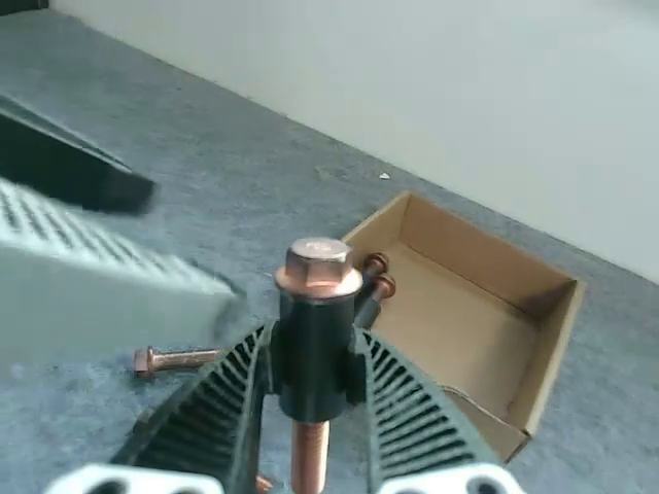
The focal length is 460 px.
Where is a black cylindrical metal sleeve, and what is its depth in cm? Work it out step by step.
Pixel: (314, 328)
Edges: (280, 359), (347, 359)
Size in pixels = 347 - 280 = 67 px
Actual size ≈ 1.7 cm
Distance = focal length · actual size / size in pixels = 460 · 1.7 / 67 = 11.7 cm
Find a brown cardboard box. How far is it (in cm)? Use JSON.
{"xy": [479, 313], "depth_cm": 36.6}
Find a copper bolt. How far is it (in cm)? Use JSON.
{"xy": [310, 436], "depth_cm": 12.6}
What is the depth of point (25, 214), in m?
0.084
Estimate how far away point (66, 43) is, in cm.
61.3
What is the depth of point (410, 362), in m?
0.108
